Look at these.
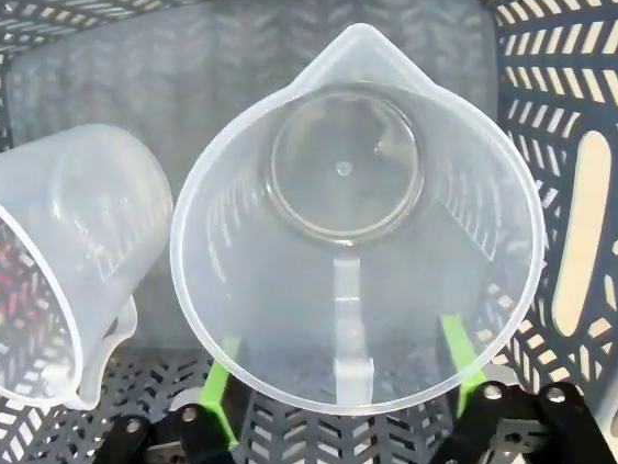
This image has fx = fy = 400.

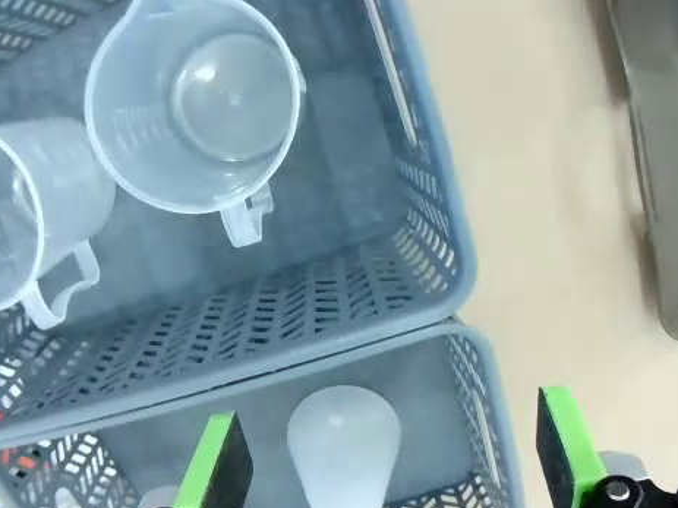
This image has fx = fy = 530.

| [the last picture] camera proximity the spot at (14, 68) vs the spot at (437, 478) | spot at (14, 68) |
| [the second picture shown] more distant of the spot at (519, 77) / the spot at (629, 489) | spot at (519, 77) |
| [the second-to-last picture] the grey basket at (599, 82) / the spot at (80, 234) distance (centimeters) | 18.2 |
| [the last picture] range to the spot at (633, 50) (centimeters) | 31.2 |
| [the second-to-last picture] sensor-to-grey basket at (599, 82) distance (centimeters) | 10.3 |
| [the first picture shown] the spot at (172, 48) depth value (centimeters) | 17.4 |
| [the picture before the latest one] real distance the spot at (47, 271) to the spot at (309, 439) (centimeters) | 14.5 |
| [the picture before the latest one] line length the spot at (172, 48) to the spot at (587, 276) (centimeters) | 29.2 |
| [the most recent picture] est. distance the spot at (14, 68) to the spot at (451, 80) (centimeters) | 29.6 |
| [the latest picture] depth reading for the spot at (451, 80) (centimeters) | 32.4 |
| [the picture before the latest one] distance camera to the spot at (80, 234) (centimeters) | 11.6 |
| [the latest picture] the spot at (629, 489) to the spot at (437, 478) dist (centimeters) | 35.0 |
